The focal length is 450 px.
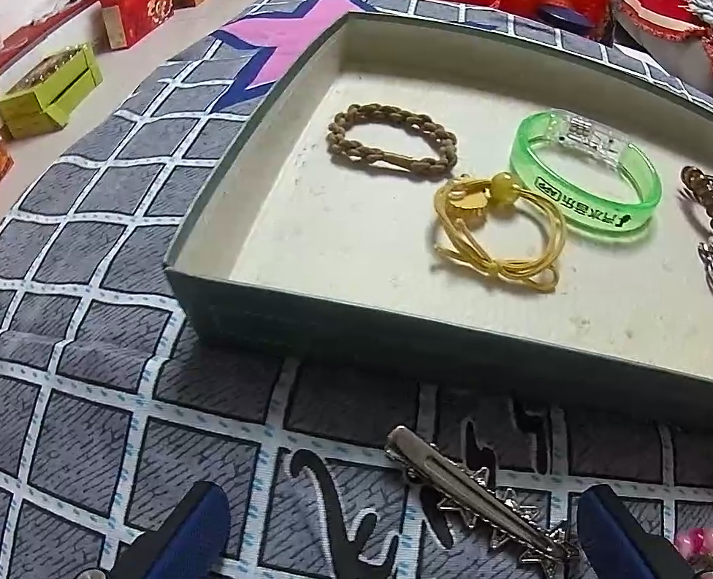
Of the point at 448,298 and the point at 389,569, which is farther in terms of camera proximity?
the point at 448,298

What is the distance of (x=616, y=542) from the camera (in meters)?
0.074

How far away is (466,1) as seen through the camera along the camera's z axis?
576mm

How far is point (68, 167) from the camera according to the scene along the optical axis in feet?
0.669

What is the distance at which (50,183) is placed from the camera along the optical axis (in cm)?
19.7

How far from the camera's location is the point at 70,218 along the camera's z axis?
0.593 feet

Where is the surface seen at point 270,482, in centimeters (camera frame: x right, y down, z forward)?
(-2.5, 5.2, 11.5)

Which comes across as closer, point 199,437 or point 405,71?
point 199,437

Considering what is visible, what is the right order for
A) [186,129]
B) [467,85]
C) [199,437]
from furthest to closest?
[467,85], [186,129], [199,437]

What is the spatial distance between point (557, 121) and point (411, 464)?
184 millimetres

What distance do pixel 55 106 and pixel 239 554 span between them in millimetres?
1706

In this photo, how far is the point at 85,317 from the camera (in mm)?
148

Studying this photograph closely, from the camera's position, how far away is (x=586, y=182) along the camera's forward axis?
19.4 centimetres

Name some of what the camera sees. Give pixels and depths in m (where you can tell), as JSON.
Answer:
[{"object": "silver spiked hair clip", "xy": [478, 504], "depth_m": 0.107}, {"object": "shallow grey-green tray", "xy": [515, 366], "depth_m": 0.114}, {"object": "brown braided bracelet", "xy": [389, 143]}, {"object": "yellow cord bracelet", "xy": [500, 234]}, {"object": "green bangle", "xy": [586, 182]}]

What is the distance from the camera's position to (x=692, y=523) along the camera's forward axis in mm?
103

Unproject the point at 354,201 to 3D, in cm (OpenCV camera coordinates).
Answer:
(-0.1, -3.6, 18.0)

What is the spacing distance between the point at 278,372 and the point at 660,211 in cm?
19.4

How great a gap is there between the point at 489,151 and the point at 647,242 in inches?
3.35
